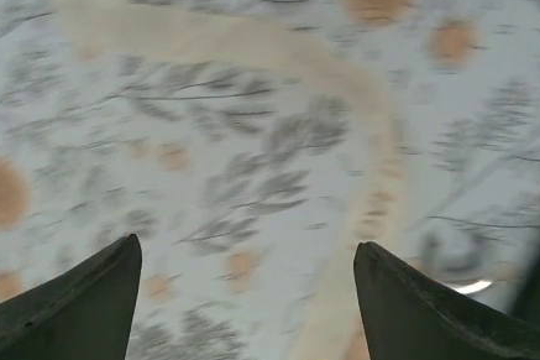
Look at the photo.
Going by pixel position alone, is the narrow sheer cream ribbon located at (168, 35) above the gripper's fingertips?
Yes.
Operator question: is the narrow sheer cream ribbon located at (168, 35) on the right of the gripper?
No
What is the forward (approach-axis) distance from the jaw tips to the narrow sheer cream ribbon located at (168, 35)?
12.1 cm along the approach axis.
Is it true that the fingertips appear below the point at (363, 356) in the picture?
No.
